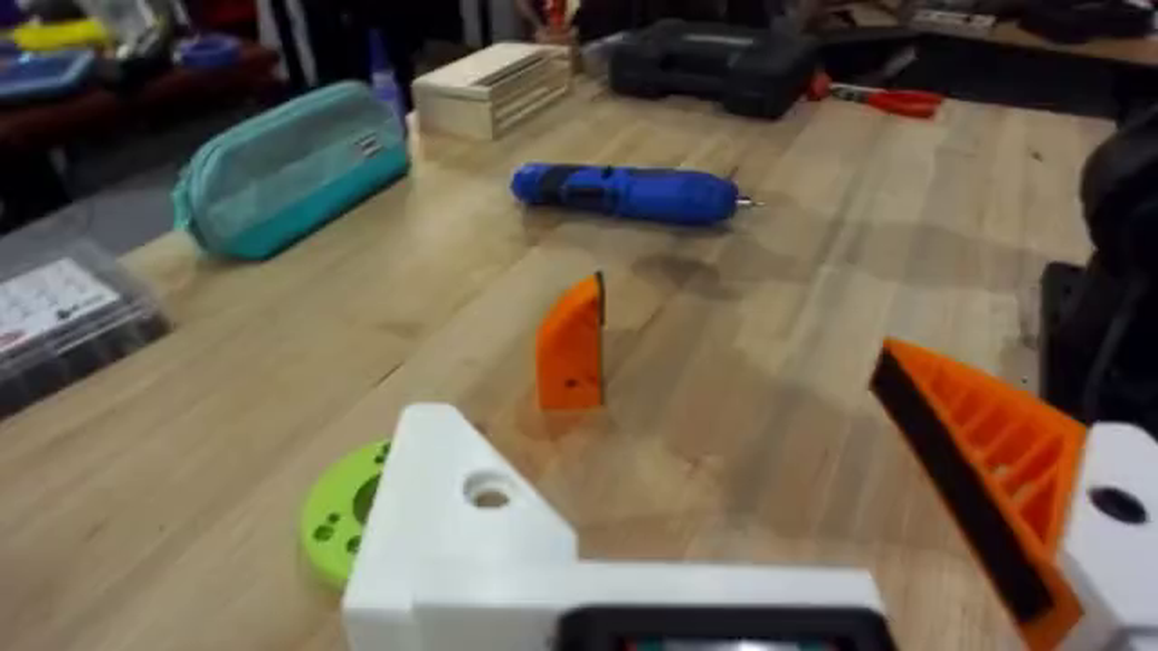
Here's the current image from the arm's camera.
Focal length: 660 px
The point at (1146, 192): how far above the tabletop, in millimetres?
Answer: 148 millimetres
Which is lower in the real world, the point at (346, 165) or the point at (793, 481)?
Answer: The point at (793, 481)
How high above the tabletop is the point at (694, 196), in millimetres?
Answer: 35 millimetres
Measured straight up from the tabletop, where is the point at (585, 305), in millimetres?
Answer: 73 millimetres
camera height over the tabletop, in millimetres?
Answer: 297 millimetres
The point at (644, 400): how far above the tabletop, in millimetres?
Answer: 0 millimetres
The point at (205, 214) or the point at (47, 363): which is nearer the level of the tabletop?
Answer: The point at (47, 363)
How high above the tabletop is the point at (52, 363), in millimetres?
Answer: 19 millimetres
